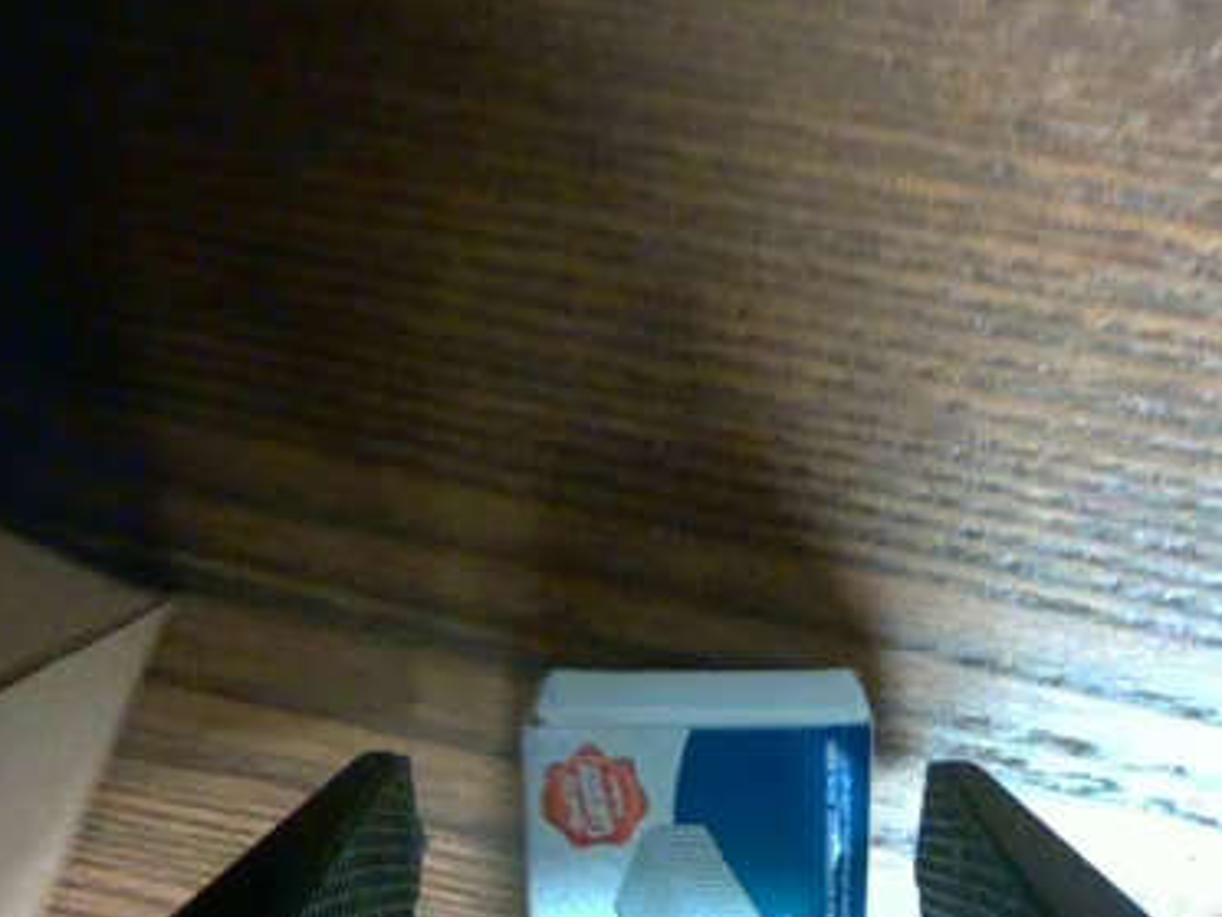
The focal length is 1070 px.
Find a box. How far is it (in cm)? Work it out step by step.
Location: (694, 767)
Edges: (527, 831), (865, 831)
Apparent size = 865 - 527 = 338 px
Actual size ~ 2.8 cm
Depth = focal length * actual size / apparent size = 1070 * 2.8 / 338 = 8.9 cm
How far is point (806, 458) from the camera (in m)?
0.103
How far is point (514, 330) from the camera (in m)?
0.104
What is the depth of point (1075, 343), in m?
0.101
